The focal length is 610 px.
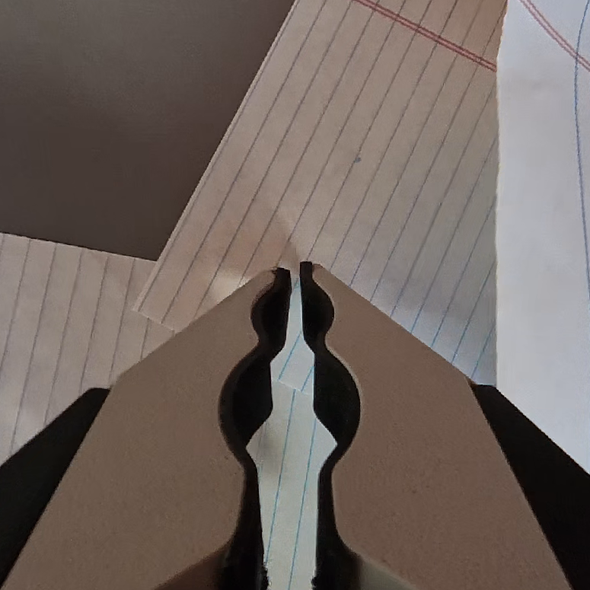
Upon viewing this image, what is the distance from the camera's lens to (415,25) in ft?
0.569

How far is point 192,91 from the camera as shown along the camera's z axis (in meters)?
0.164

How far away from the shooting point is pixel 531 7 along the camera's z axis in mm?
161

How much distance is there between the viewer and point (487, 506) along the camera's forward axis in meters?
0.074

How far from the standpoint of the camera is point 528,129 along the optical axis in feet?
0.505

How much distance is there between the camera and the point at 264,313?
117 millimetres

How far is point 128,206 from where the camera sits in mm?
157

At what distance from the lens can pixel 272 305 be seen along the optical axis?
12.0 cm

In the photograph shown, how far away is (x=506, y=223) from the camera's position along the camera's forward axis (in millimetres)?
153
